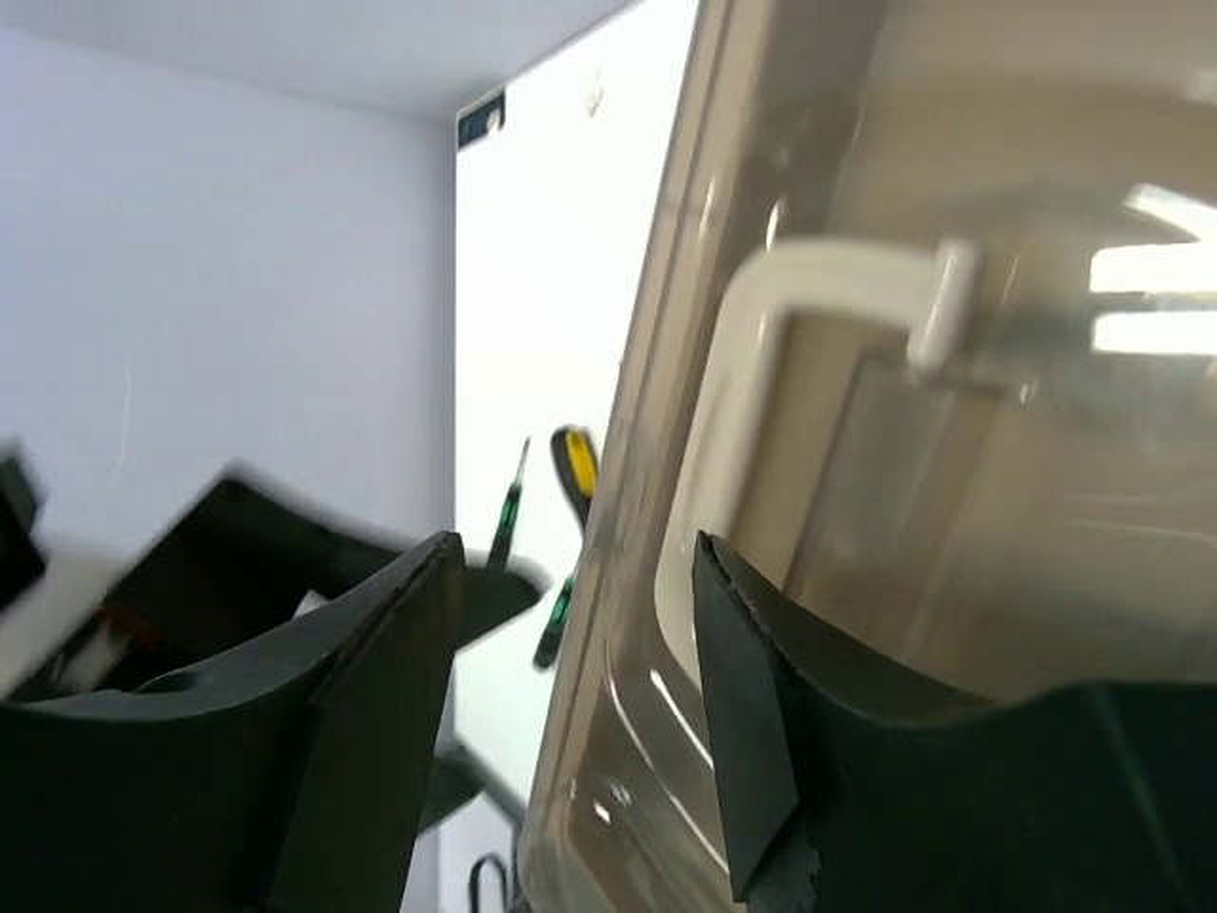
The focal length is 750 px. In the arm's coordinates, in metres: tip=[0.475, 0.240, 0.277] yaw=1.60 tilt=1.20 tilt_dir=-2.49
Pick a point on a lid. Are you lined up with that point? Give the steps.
Lid: at (1016, 170)
Where the gripper would land, going straight down: (1137, 504)
Gap right in the picture ≈ 0.023 m (as if seen from straight overhead; perspective puts the point's pixel left of the landing spot)
Gap up in the picture ≈ 0.095 m
Picture right, in the arm's axes = (cos(yaw), sin(yaw)) = (cos(1.60), sin(1.60)) = (-0.029, 1.000)
Picture up, in the arm's axes = (-sin(yaw), cos(yaw)) = (-1.000, -0.029)
Move = gap right * picture right + gap up * picture up = 0.023 * (-0.029, 1.000) + 0.095 * (-1.000, -0.029) = (-0.096, 0.020) m
Target = tip + move = (0.475, 0.240) + (-0.096, 0.020) = (0.379, 0.260) m
Length of the move = sqrt((-0.096)^2 + 0.020^2) = 0.098 m
Lined up (within 0.02 m)? 0.098 >= 0.02, so no
